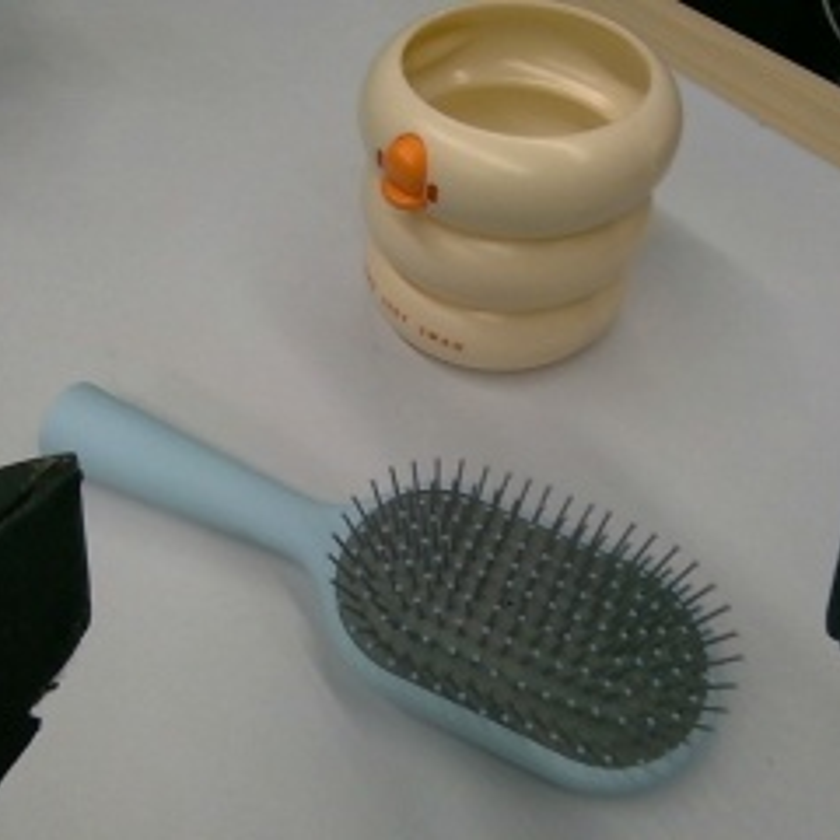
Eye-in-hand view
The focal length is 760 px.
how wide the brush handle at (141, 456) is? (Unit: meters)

Best guess: 0.024 meters.

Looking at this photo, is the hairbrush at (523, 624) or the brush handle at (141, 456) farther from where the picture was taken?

The brush handle is the farther one.

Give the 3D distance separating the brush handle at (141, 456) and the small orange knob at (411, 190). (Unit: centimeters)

Straight line: 12.2 centimeters.

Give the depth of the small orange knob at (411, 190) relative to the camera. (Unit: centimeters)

Roughly 22.9 centimeters.

